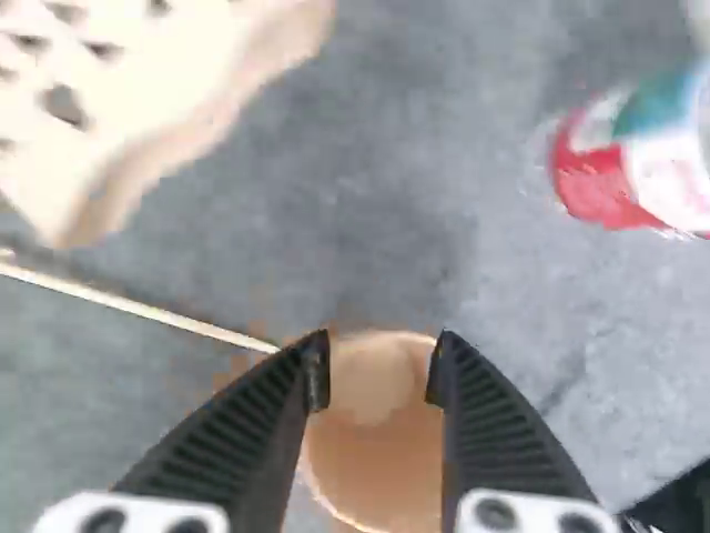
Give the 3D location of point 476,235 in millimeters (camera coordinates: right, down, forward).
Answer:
(60, -17, 274)

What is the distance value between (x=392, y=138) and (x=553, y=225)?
0.338ft

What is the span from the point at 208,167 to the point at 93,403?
13.0cm

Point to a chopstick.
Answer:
(122, 302)

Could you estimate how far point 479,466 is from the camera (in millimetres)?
86

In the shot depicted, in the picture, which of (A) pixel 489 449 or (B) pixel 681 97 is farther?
(B) pixel 681 97

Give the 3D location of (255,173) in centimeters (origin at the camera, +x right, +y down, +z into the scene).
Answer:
(-5.5, -4.7, 25.1)

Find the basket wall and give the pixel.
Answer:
(133, 100)

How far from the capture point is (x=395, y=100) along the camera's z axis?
25.9cm

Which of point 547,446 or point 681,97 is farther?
point 681,97

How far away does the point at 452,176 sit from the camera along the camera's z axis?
0.27 meters

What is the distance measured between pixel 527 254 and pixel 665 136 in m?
0.12

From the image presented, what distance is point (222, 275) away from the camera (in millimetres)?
253

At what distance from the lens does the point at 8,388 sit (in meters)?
0.24

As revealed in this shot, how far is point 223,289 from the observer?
254mm

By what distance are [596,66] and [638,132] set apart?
4.47 inches

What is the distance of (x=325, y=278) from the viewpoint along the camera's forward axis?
0.26m

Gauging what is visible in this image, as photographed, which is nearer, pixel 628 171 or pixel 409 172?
pixel 628 171

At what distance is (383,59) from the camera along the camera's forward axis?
256 millimetres
